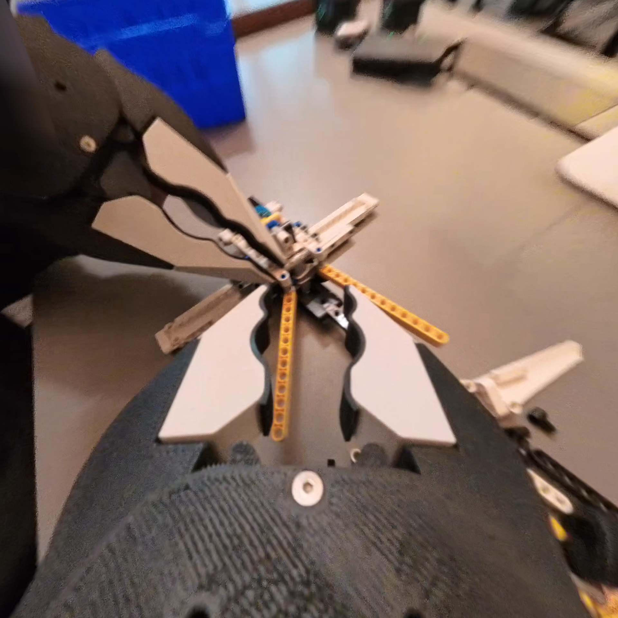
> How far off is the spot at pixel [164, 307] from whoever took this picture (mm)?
231 millimetres from the camera.
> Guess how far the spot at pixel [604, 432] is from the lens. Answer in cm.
Roughly 16.2 centimetres from the viewpoint.
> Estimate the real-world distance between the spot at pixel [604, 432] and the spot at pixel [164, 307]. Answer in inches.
roughly 13.0 inches
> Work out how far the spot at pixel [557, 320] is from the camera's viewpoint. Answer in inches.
About 7.8 inches.
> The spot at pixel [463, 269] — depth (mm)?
About 225 millimetres.
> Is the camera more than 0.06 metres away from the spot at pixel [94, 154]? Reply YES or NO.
YES.
